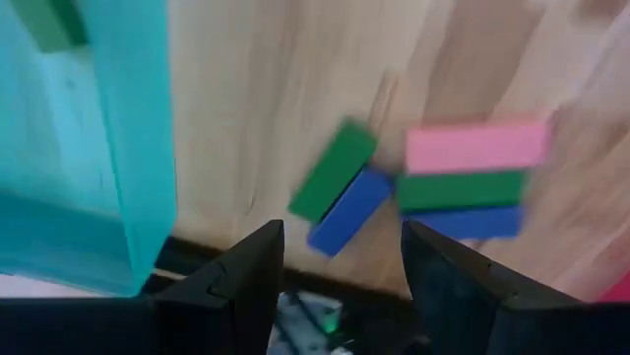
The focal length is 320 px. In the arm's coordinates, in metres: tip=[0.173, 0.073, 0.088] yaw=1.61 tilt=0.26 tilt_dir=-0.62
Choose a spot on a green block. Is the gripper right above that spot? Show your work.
Green block: at (333, 170)
Going straight down, the gripper lands at: (361, 123)
Offset right in the picture ≈ -0.015 m
Offset up in the picture ≈ -0.030 m
Picture right, in the arm's axes = (cos(yaw), sin(yaw)) = (cos(1.61), sin(1.61)) = (-0.039, 0.999)
Picture up, in the arm's axes = (-sin(yaw), cos(yaw)) = (-0.999, -0.039)
Move = offset right × picture right + offset up × picture up = -0.015 × (-0.039, 0.999) + (-0.030) × (-0.999, -0.039) = (0.031, -0.014) m
Goal = tip + move = (0.173, 0.073) + (0.031, -0.014) = (0.204, 0.059) m
Distance to move = √(0.031² + (-0.014)²) = 0.034 m
Lined up (within 0.02 m)? 0.034 ≥ 0.02, so no
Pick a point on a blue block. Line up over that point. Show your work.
Blue block: at (351, 208)
Going straight down, the gripper lands at: (361, 123)
Offset right in the picture ≈ -0.002 m
Offset up in the picture ≈ -0.057 m
Picture right, in the arm's axes = (cos(yaw), sin(yaw)) = (cos(1.61), sin(1.61)) = (-0.039, 0.999)
Picture up, in the arm's axes = (-sin(yaw), cos(yaw)) = (-0.999, -0.039)
Move = offset right × picture right + offset up × picture up = -0.002 × (-0.039, 0.999) + (-0.057) × (-0.999, -0.039) = (0.057, 0.000) m
Goal = tip + move = (0.173, 0.073) + (0.057, 0.000) = (0.230, 0.073) m
Distance to move = √(0.057² + 0.000²) = 0.057 m
Already lined up (within 0.02 m)? 0.057 ≥ 0.02, so no
